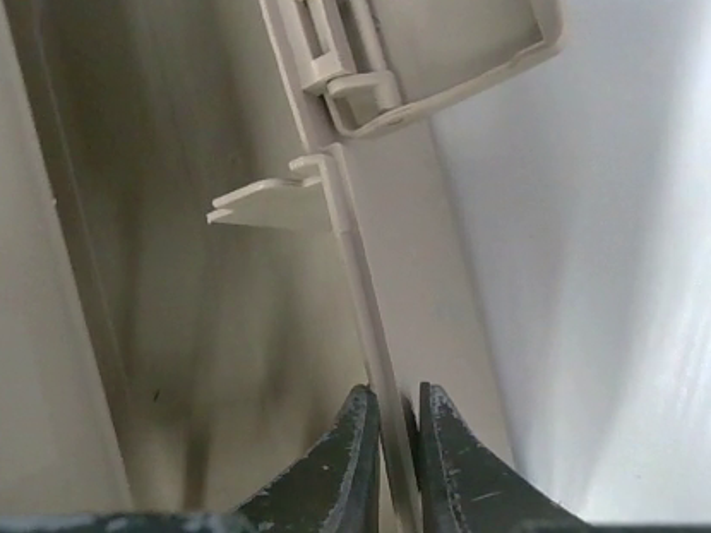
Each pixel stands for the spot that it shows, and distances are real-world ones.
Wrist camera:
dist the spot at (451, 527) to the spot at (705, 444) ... 15.8 centimeters
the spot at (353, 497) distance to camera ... 8.4 centimeters
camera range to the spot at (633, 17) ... 20.4 centimeters
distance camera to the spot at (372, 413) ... 12.2 centimeters
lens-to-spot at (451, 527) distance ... 7.2 centimeters
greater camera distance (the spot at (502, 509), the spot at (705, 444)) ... the spot at (705, 444)
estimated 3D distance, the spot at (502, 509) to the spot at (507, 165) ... 16.5 centimeters
